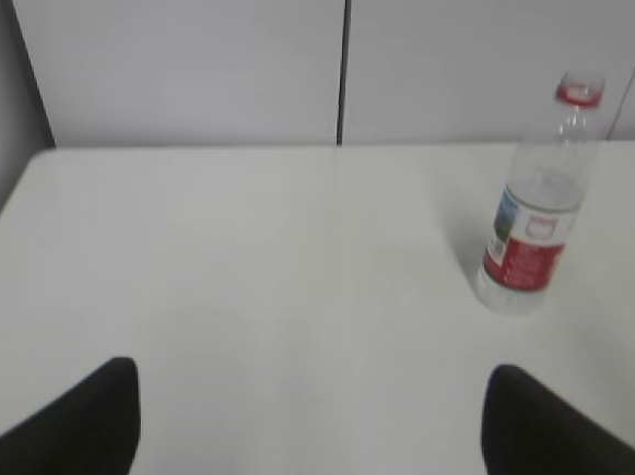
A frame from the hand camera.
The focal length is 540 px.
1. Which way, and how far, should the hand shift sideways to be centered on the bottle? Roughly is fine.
Estimate: 19 centimeters right.
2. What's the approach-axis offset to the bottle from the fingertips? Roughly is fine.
Estimated 32 centimeters.
